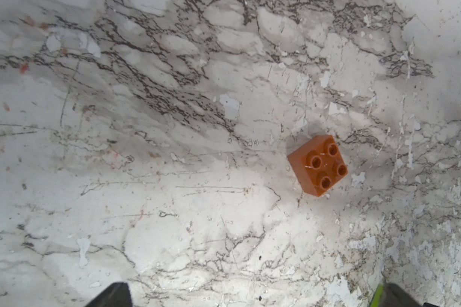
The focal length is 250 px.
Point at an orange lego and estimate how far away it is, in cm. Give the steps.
Position in the image: (318, 163)
Endpoints: (296, 176), (340, 155)
Span in pixels = sqrt((340 - 296)^2 + (176 - 155)^2) = 49 px
True span: about 3.5 cm
Distance = focal length * true span / span in pixels = 250 * 3.5 / 49 = 17.9 cm
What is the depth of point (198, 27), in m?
0.17
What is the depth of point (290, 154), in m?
0.19
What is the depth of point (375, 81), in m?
0.22
